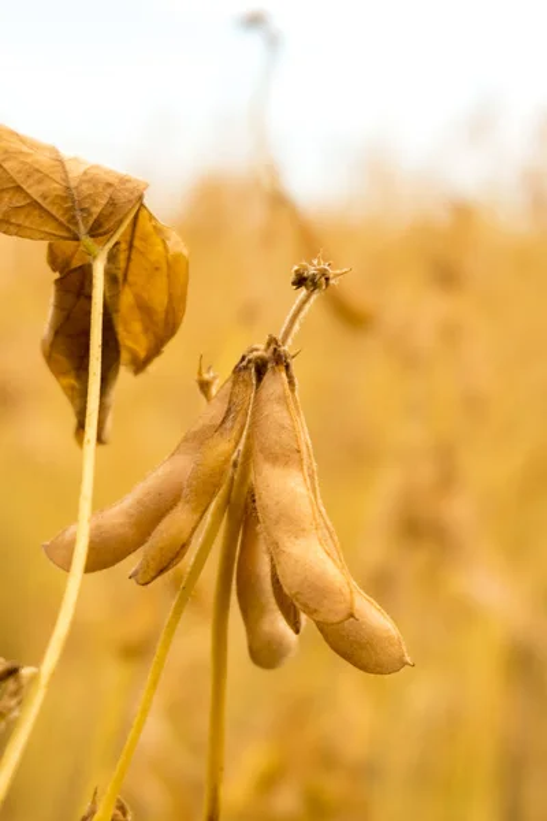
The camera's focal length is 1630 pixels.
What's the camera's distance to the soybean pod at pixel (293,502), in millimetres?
240 millimetres.

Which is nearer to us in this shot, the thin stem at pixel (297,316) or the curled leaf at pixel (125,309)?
The thin stem.

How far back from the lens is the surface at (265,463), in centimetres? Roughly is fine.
24 centimetres.

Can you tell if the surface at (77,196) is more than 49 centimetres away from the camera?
No.

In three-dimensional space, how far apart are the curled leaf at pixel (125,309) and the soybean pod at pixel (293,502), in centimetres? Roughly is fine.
6 centimetres.

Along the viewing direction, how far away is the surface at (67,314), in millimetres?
282 millimetres.

